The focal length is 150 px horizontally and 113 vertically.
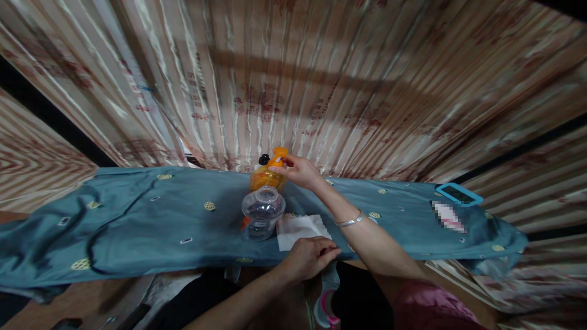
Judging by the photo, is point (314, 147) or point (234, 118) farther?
point (314, 147)

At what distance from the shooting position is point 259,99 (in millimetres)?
691

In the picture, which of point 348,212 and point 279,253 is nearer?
point 348,212

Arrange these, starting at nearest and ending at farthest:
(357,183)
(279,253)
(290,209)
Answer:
(279,253), (290,209), (357,183)

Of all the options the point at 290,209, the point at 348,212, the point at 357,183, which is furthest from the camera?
the point at 357,183

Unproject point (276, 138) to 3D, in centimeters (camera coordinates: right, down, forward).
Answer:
(-7.5, -23.8, 87.7)

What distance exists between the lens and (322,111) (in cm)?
75.9

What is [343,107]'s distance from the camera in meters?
0.780

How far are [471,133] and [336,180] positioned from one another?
1089 mm

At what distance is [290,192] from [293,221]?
0.124 meters

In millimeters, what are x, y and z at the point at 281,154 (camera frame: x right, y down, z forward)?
(-14, -38, 285)

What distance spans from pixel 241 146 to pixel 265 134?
0.194 metres

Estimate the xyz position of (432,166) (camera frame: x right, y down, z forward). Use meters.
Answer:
(1.135, -0.024, 1.163)

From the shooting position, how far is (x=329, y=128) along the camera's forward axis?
88.1 centimetres

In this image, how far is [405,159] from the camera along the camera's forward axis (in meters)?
1.130

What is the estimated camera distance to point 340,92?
2.315ft

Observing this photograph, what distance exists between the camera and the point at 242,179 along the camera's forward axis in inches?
21.78

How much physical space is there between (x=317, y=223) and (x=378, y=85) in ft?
2.759

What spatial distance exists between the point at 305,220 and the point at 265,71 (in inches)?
30.57

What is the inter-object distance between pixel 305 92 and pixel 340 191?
626mm

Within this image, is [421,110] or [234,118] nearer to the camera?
[234,118]

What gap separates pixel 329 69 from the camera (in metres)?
0.632

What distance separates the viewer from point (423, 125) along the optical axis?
37.59 inches
